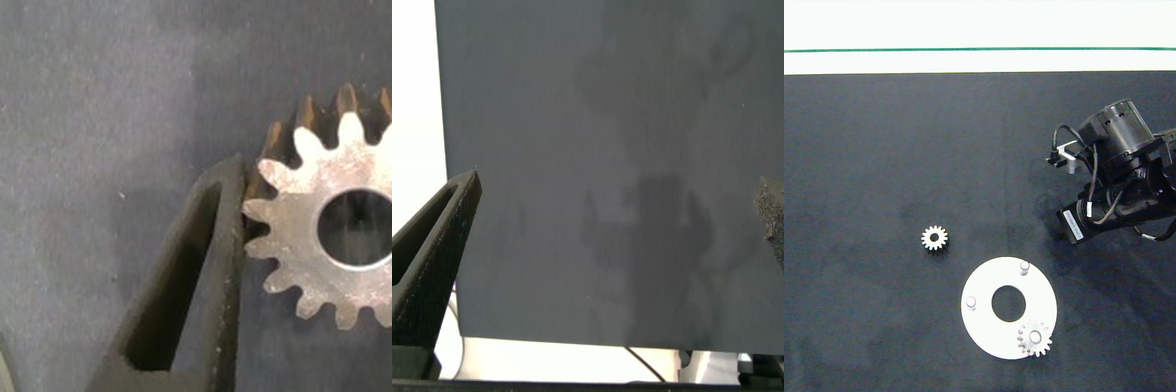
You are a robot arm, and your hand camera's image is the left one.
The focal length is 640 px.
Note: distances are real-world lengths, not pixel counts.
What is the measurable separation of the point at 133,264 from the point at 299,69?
0.195ft

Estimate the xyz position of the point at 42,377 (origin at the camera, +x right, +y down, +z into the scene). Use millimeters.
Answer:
(-38, 46, 168)

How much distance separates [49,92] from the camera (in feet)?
0.457

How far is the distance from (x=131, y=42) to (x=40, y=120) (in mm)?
27

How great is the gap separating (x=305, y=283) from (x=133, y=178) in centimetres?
4.6

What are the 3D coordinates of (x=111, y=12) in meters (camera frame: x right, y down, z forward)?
(-0.016, -0.037, 0.131)

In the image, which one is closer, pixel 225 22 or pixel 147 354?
pixel 147 354

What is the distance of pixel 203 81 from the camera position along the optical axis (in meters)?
0.132

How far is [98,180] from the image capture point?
0.144m

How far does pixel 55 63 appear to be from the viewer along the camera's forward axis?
13.7 cm

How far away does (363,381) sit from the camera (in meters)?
0.151

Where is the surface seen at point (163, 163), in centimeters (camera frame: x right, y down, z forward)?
(-0.7, -0.7, 14.0)

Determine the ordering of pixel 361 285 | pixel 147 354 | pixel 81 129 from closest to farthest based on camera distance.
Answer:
pixel 147 354 → pixel 361 285 → pixel 81 129

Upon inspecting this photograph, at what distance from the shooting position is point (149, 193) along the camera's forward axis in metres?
0.143

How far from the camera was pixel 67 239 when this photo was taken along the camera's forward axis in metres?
0.151

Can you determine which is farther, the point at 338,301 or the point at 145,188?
the point at 145,188

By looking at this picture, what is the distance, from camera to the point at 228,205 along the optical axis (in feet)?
0.356

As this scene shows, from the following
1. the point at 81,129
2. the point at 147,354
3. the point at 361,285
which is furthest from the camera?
the point at 81,129

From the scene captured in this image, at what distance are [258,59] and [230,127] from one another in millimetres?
15

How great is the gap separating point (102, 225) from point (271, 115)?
0.047 metres

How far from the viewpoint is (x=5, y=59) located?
0.139 meters

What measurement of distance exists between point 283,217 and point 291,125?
2.5 cm

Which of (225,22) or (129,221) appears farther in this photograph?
(129,221)
